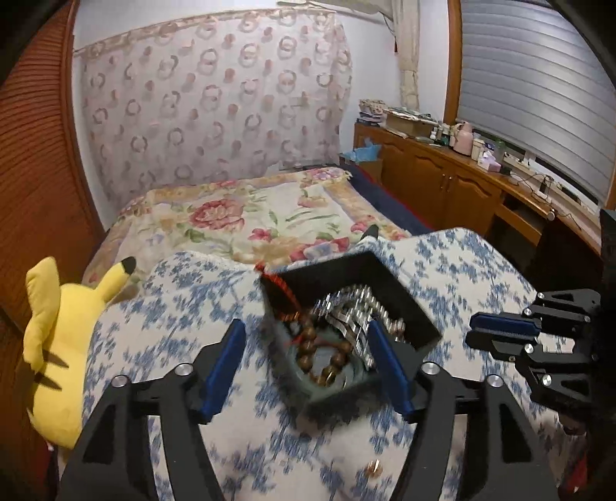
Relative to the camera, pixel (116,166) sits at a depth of 1.36 m.
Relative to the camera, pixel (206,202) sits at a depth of 1.09 m.
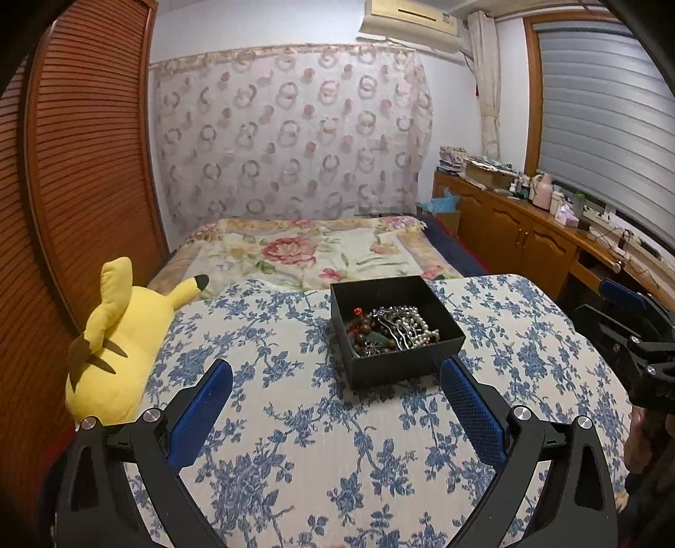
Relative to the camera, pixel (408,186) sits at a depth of 2.12 m.
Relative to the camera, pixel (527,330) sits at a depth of 0.33 m.
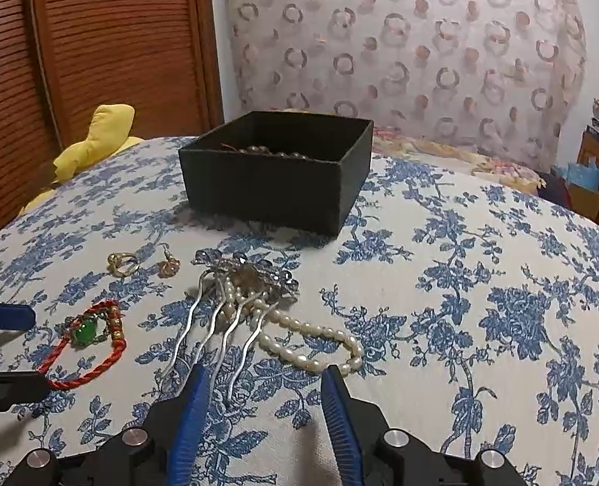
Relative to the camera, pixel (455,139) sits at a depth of 1.89 m.
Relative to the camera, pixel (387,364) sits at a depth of 0.15 m.
